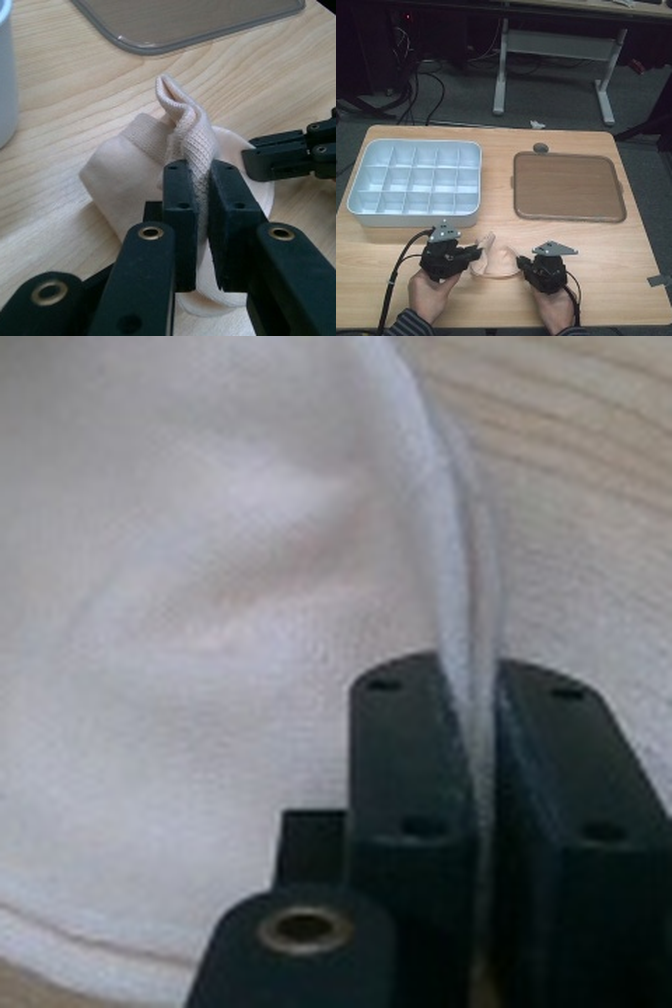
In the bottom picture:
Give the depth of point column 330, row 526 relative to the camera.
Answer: Approximately 0.123 metres
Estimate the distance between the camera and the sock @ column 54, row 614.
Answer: Approximately 0.127 metres
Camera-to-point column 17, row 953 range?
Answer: Approximately 0.100 metres
